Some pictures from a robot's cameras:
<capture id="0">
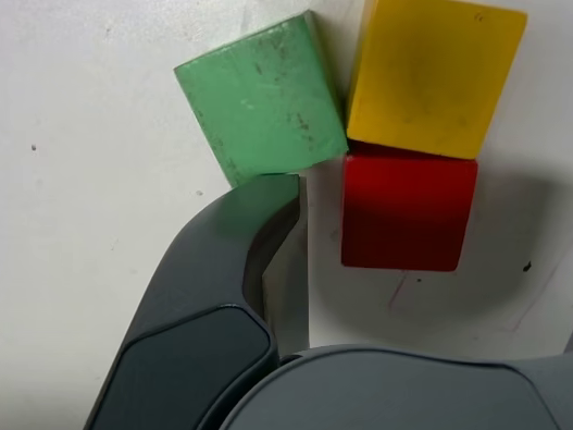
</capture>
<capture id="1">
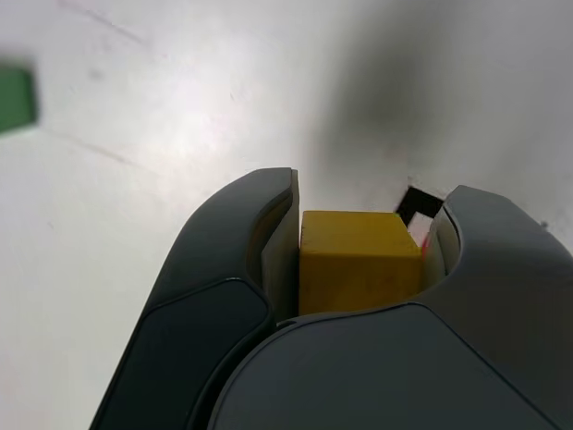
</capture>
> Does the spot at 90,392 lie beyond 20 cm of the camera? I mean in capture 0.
yes
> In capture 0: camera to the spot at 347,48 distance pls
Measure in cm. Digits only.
15.1
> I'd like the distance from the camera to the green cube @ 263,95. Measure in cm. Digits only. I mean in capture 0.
12.4
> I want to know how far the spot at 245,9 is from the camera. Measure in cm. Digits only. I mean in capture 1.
24.4
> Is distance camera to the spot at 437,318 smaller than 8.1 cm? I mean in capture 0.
no
